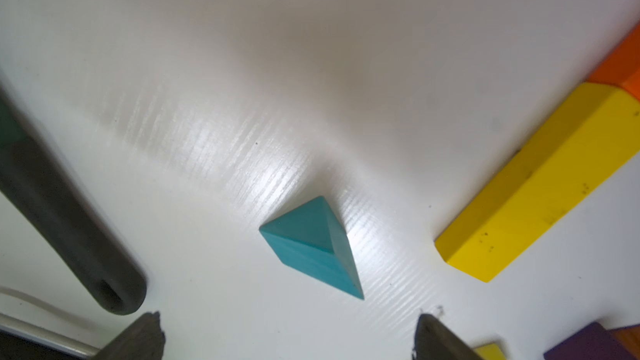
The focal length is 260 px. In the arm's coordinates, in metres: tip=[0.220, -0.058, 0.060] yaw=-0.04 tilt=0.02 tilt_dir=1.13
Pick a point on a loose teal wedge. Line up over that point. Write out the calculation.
Loose teal wedge: at (313, 248)
Where the gripper would land: (287, 253)
Error right in the picture ~ 0.011 m
Error up in the picture ~ 0.013 m
Picture right, in the arm's axes = (cos(yaw), sin(yaw)) = (cos(-0.04), sin(-0.04)) = (0.999, -0.040)
Picture up, in the arm's axes = (-sin(yaw), cos(yaw)) = (0.040, 0.999)
Move = error right * picture right + error up * picture up = 0.011 * (0.999, -0.040) + 0.013 * (0.040, 0.999) = (0.012, 0.013) m
New position = tip + move = (0.220, -0.058) + (0.012, 0.013) = (0.232, -0.045) m
Length of the move = sqrt(0.012**2 + 0.013**2) = 0.018 m
Lined up already (within 0.02 m)? 0.018 < 0.02, so yes
